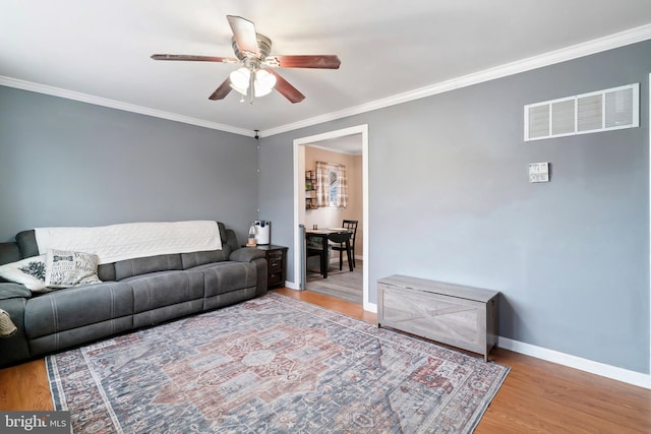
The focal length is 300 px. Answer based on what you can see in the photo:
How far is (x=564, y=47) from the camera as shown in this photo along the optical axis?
2.40 meters

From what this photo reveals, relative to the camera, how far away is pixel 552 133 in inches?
98.8

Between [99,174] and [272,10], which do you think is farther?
[99,174]

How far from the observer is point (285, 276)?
478cm

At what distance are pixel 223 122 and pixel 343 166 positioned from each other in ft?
10.6

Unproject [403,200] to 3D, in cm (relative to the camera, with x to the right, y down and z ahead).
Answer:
(88, -18, 343)

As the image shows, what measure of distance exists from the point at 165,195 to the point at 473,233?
3837 mm

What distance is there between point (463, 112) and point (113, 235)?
13.2ft

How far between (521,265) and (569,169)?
2.88 feet

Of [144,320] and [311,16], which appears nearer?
[311,16]

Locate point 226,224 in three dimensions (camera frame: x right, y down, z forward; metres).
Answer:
(-1.57, 0.11, 4.80)

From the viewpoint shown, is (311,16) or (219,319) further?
(219,319)

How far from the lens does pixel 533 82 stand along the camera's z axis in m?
2.61

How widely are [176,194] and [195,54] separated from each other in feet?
7.42

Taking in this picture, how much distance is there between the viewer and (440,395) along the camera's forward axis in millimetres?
2021

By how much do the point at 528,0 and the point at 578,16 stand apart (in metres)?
0.46

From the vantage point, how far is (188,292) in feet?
11.1

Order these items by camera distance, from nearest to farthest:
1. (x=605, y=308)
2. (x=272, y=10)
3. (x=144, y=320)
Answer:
(x=272, y=10) → (x=605, y=308) → (x=144, y=320)

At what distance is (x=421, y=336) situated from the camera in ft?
9.57

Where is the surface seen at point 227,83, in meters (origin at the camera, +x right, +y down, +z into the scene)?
(-0.77, -1.05, 2.40)

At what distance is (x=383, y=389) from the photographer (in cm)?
208

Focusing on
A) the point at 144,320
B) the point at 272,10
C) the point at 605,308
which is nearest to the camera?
the point at 272,10

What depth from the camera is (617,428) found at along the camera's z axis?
174cm
